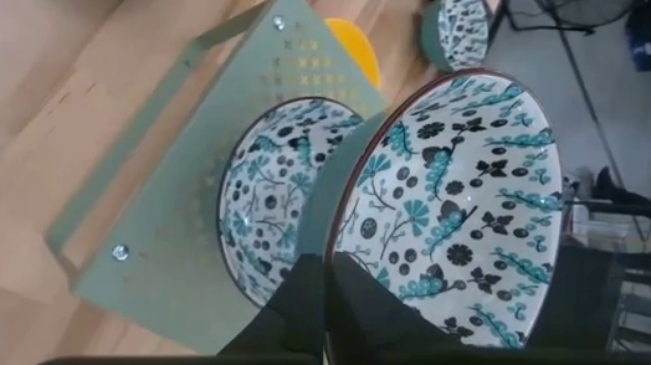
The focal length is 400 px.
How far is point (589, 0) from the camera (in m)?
2.105
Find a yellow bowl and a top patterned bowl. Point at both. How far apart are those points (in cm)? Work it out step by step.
Yellow bowl: at (358, 40), depth ≈ 44.4 cm
Top patterned bowl: at (455, 32), depth ≈ 58.0 cm
Gap across the image ≈ 17.9 cm
Depth gap = 58.0 - 44.4 = 13.6 cm
Straight-line distance = √(gap across the image² + depth gap²) = √(17.9² + 13.6²) = 22.5 cm
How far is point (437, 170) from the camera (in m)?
0.163
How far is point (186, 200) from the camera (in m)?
0.234
